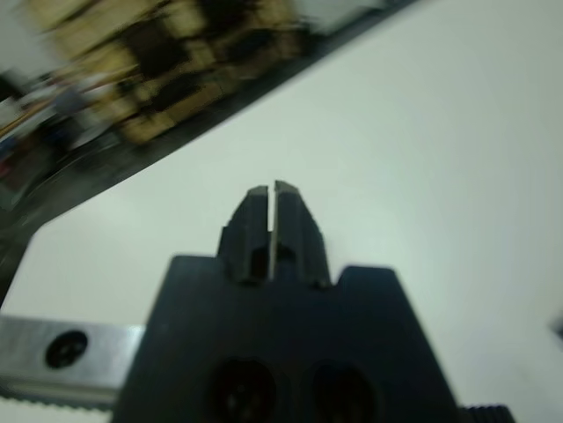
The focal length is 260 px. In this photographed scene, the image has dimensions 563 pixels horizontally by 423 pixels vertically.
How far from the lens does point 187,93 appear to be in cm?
241.3

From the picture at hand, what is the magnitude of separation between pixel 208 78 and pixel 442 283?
2.622 meters

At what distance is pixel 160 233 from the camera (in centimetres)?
42.9

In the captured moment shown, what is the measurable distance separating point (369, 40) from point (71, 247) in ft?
2.557

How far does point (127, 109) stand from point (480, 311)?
282.7cm

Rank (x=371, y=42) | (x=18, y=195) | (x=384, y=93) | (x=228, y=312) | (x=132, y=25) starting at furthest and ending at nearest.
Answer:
(x=18, y=195)
(x=132, y=25)
(x=371, y=42)
(x=384, y=93)
(x=228, y=312)

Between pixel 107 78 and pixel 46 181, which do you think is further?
pixel 46 181

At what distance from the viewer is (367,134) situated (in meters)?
0.383

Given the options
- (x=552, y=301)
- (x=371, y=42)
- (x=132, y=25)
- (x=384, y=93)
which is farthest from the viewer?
(x=132, y=25)

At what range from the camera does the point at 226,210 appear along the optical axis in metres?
0.394

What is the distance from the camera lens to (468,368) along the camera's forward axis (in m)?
0.180

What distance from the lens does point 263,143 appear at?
47.7cm

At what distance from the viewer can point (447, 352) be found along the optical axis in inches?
7.49

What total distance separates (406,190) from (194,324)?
1.009ft

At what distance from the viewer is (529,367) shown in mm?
168

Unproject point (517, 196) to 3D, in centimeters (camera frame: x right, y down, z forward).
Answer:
(24.2, -1.5, 24.5)

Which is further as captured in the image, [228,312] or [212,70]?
[212,70]

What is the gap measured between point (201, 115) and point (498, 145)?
2.603 metres

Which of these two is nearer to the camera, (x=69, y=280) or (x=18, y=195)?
(x=69, y=280)

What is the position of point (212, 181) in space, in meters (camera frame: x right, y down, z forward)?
(-0.095, -0.054, 0.459)

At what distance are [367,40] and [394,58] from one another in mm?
143

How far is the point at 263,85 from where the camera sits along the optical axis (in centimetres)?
245.9

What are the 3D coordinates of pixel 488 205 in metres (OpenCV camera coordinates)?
(0.217, -0.007, 0.251)
